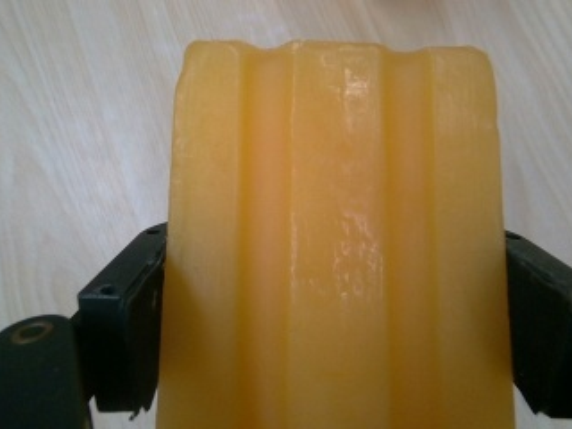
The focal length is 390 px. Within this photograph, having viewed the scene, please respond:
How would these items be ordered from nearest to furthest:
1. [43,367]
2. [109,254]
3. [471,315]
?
[43,367]
[471,315]
[109,254]

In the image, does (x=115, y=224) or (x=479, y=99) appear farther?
(x=115, y=224)

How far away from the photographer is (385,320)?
7.4 centimetres

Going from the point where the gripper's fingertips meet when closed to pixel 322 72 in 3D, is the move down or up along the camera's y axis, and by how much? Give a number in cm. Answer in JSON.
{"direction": "up", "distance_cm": 3.7}

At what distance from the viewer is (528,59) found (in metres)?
0.168

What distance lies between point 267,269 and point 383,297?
2.3 centimetres

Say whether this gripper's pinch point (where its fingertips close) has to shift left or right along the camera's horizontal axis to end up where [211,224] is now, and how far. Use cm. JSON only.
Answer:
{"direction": "left", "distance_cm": 2.4}

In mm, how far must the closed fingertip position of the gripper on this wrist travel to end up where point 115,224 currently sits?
90

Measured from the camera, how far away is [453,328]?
74 millimetres

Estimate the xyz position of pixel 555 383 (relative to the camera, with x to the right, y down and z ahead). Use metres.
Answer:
(0.046, 0.029, 0.066)

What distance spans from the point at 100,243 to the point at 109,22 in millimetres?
100

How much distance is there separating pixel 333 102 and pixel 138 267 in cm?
5.0

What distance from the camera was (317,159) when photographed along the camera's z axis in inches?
2.98

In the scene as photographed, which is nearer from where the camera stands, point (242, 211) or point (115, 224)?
point (242, 211)

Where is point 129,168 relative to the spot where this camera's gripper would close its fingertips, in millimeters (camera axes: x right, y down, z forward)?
(-74, -27, 49)

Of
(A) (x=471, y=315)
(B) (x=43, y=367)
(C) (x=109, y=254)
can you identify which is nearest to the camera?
(B) (x=43, y=367)

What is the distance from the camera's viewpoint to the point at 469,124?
78mm

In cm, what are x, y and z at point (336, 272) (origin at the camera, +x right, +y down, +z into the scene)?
(1.0, 1.1, 7.3)

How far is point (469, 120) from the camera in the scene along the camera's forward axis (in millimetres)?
78

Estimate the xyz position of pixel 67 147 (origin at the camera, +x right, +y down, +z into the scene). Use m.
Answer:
(-0.092, -0.028, 0.163)

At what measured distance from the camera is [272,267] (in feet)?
0.245

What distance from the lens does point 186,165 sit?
77mm

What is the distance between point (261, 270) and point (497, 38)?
0.162 m

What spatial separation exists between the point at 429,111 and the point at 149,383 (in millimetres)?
77

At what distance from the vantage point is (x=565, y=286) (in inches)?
2.56

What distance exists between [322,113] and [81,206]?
0.123 metres

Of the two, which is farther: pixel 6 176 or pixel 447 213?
pixel 6 176
